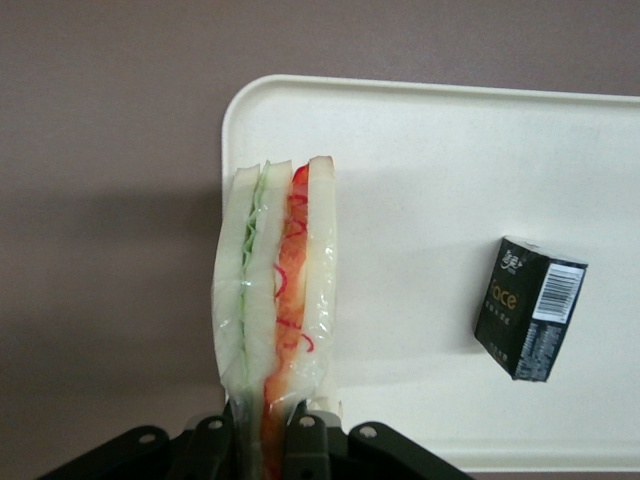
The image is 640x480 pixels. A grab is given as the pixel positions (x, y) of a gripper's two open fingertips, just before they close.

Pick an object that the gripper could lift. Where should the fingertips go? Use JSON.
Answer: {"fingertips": [[486, 363], [559, 239]]}

